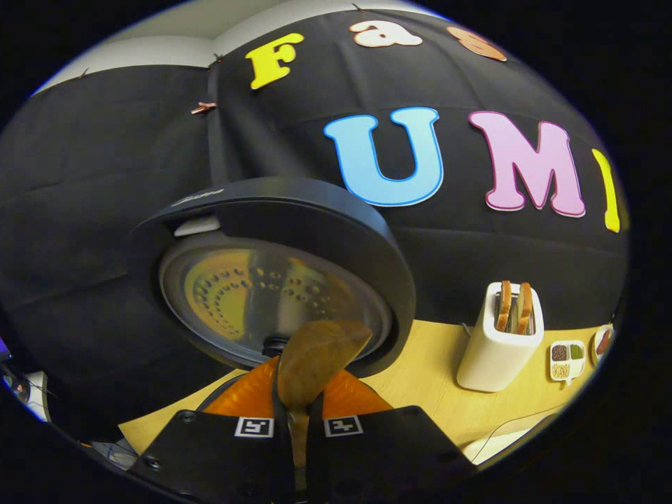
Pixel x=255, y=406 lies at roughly 7 cm from the camera.
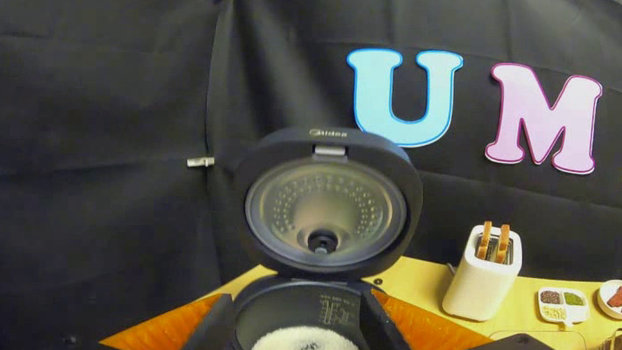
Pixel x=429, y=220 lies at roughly 76 cm from the camera.
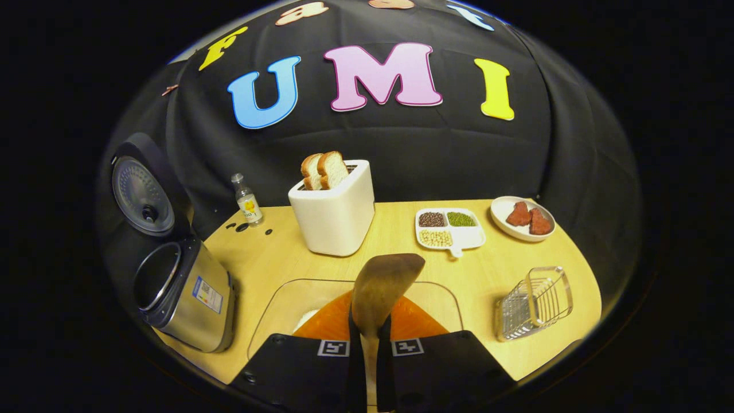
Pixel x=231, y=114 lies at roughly 47 cm from the camera.
